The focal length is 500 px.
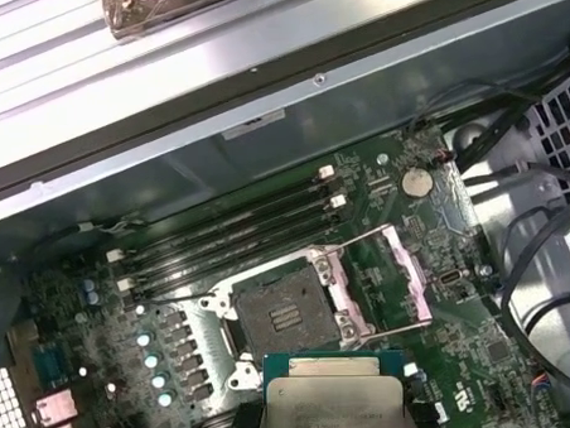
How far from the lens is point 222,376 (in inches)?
12.87

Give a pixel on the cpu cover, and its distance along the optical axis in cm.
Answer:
(392,280), 32.8 cm

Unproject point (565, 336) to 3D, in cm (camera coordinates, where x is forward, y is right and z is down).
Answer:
(32.9, 19.2, 8.3)

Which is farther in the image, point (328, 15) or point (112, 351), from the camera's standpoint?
point (328, 15)

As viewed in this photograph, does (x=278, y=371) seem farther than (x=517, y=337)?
No

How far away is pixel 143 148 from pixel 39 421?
0.21m

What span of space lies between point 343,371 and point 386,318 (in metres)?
0.17

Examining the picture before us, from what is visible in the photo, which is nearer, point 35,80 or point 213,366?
point 213,366

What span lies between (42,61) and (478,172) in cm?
33.2

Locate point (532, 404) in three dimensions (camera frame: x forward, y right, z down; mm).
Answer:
(300, 155, 119)

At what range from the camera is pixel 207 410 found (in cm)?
32.5

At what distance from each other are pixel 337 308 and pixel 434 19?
190mm

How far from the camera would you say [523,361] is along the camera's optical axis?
0.32 metres

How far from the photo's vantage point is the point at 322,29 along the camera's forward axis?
376 millimetres

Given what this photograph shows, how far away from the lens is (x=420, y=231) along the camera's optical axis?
330mm

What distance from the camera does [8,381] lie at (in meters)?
0.30

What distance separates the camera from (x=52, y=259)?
1.091ft

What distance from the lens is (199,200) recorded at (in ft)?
1.11
